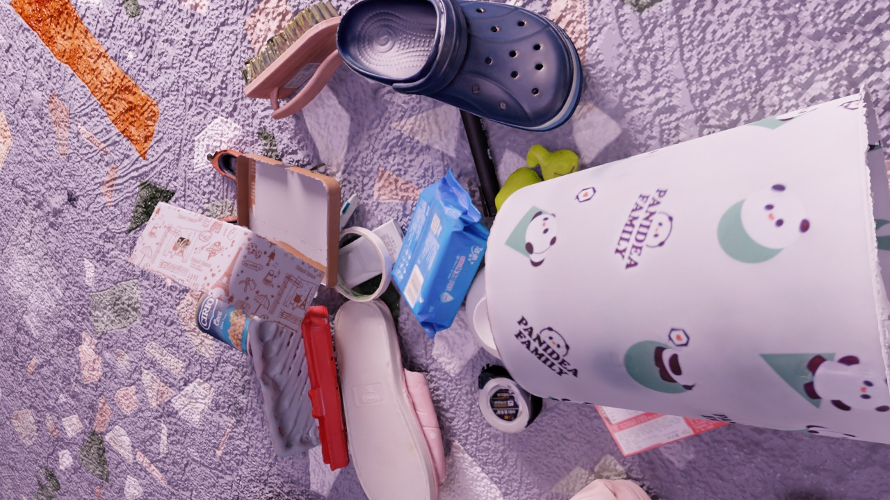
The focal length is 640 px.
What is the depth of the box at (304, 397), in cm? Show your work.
Edges: (310, 306), (336, 469)
True span ≈ 20.3 cm
Span in the image = √((336 - 310)² + (469 - 306)²) = 165 px
Distance = focal length · true span / span in the image = 640 · 20.3 / 165 = 78.7 cm
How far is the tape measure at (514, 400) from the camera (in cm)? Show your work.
Edges: (478, 375), (533, 421)
True span ≈ 7.6 cm
Span in the image = √((533 - 478)² + (421 - 375)²) = 72 px
Distance = focal length · true span / span in the image = 640 · 7.6 / 72 = 67.6 cm
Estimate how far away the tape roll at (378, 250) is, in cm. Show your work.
Edges: (362, 227), (362, 302)
True span ≈ 8.5 cm
Span in the image = 302 - 227 = 75 px
Distance = focal length · true span / span in the image = 640 · 8.5 / 75 = 72.5 cm
